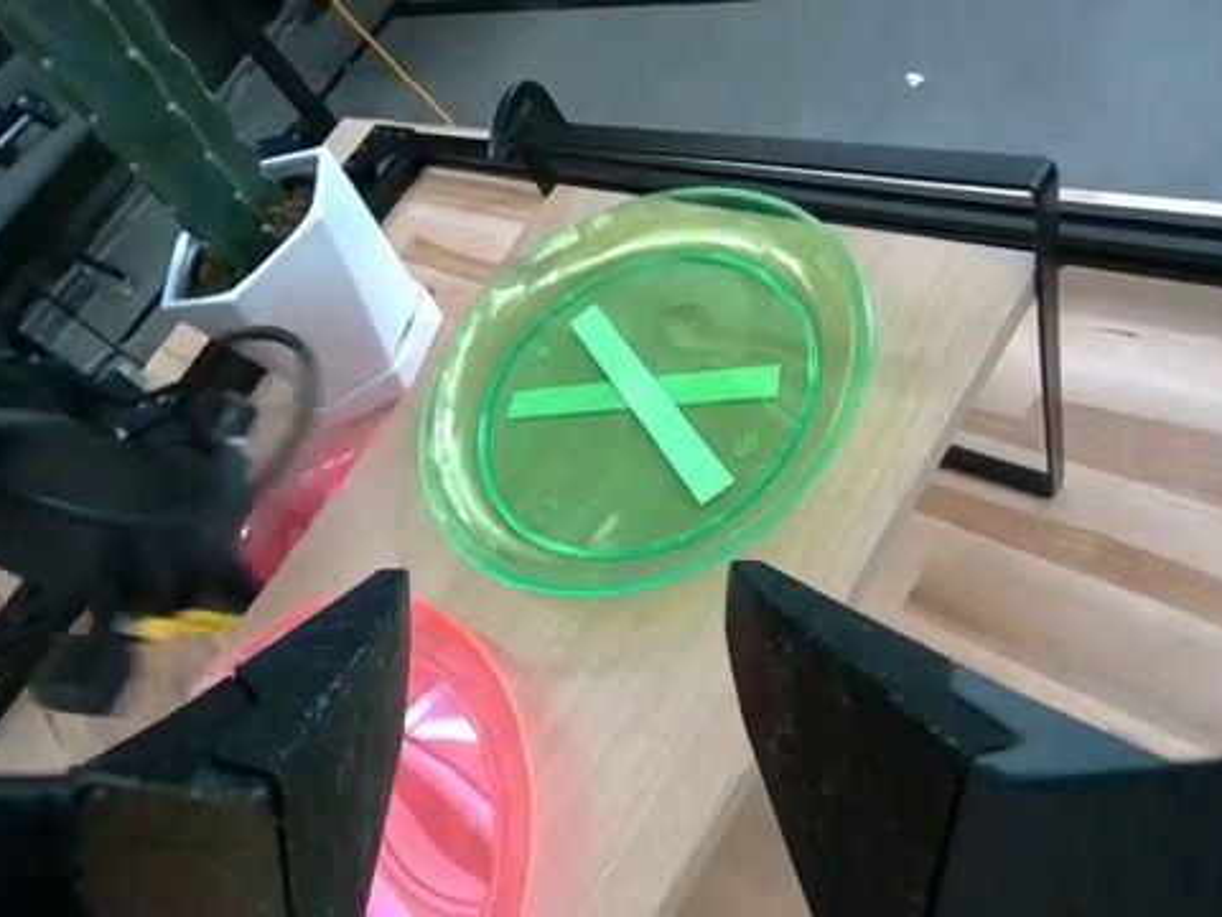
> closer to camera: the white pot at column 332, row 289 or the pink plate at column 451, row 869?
The pink plate
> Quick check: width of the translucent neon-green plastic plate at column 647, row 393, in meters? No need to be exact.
0.16 m
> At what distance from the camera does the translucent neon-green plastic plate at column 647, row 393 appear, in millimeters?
283 mm
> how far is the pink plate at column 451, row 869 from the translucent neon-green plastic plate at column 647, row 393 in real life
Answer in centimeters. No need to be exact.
16 cm
